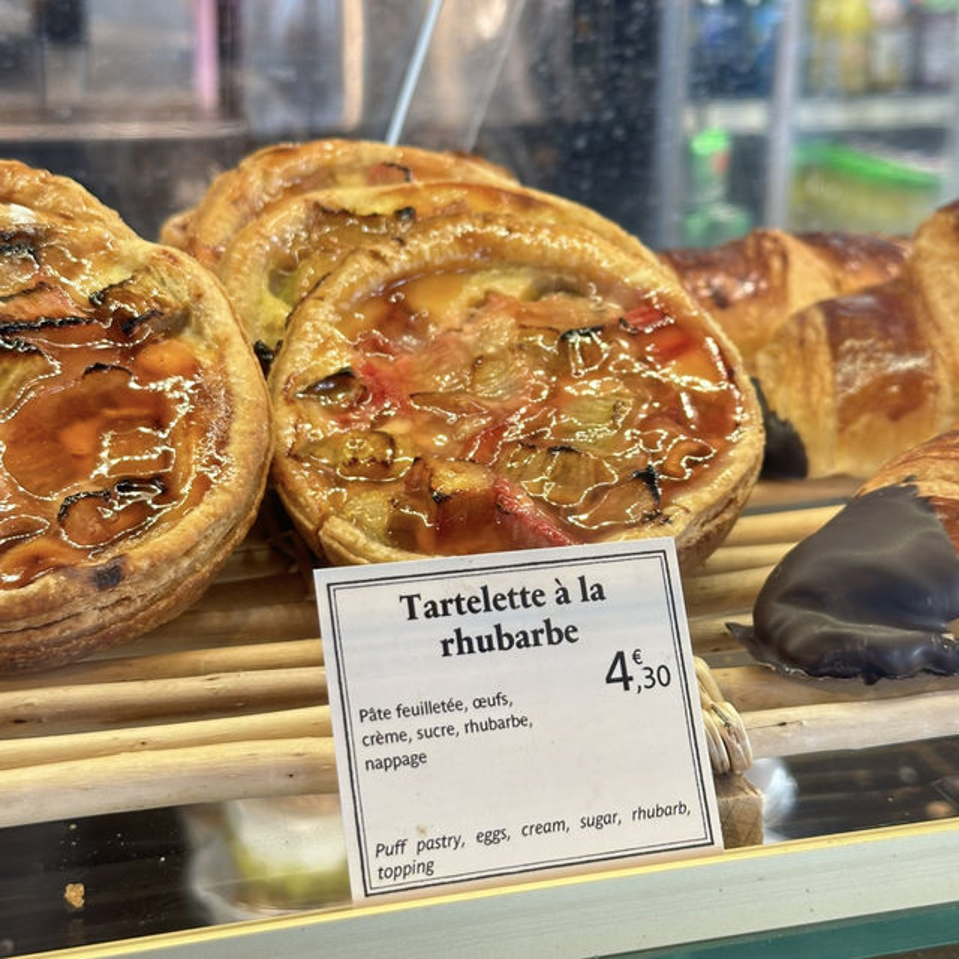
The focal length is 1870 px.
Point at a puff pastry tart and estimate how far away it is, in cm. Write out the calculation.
Location: (505, 399)
Endpoints: (271, 390), (757, 408)
Apparent span = √((757 - 271)² + (408 - 390)²) = 486 px
True span ≈ 11.3 cm
Depth = focal length × true span / apparent span = 1870 × 11.3 / 486 = 43.5 cm
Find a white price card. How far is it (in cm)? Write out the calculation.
Location: (514, 717)
Endpoints: (334, 717), (700, 714)
Apparent span = √((700 - 334)² + (717 - 714)²) = 366 px
True span ≈ 7.1 cm
Depth = focal length × true span / apparent span = 1870 × 7.1 / 366 = 36.3 cm
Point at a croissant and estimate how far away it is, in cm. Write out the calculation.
Location: (778, 277)
Endpoints: (691, 292), (904, 253)
Apparent span = √((904 - 691)² + (292 - 253)²) = 217 px
True span ≈ 6.4 cm
Depth = focal length × true span / apparent span = 1870 × 6.4 / 217 = 55.2 cm
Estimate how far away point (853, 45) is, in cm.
66.0
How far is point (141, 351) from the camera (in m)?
0.42
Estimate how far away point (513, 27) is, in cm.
60.5
